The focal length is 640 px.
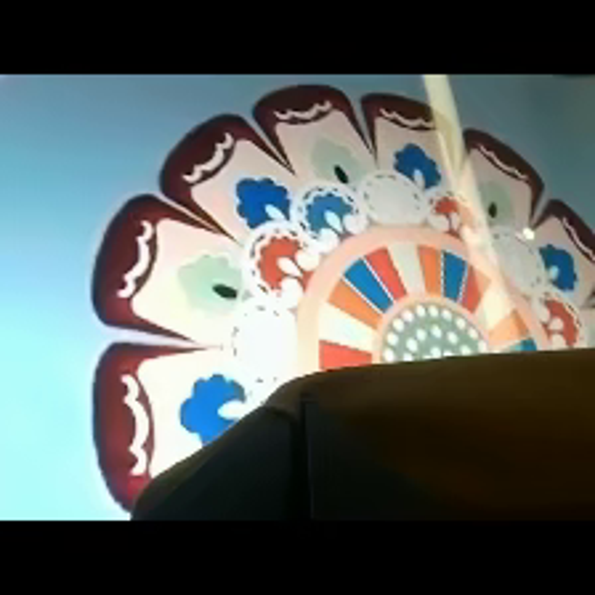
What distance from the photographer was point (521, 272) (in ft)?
1.663

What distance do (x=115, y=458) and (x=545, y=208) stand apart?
409mm

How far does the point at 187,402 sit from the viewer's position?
0.371 metres

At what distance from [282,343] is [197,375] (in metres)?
0.060

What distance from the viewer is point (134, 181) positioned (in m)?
0.409

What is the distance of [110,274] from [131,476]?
11.9cm

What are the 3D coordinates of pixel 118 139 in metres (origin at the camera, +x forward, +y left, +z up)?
(0.415, 0.104, 0.110)

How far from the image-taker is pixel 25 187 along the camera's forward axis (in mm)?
382

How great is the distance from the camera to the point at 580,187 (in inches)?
22.49

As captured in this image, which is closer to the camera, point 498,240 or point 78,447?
point 78,447

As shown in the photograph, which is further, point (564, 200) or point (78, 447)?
point (564, 200)

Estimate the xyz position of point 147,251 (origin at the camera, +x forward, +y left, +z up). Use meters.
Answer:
(0.397, 0.081, 0.035)

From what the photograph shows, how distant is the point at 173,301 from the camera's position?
1.282 feet

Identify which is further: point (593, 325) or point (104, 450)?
point (593, 325)

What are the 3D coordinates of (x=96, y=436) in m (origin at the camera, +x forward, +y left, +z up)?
(0.347, 0.098, -0.070)

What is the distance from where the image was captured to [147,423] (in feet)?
1.176

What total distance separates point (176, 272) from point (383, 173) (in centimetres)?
19.0

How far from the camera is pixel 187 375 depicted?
37.7 cm

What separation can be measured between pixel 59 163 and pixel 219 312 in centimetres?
13.5

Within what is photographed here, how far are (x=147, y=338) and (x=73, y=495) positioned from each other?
0.316ft

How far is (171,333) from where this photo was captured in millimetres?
382
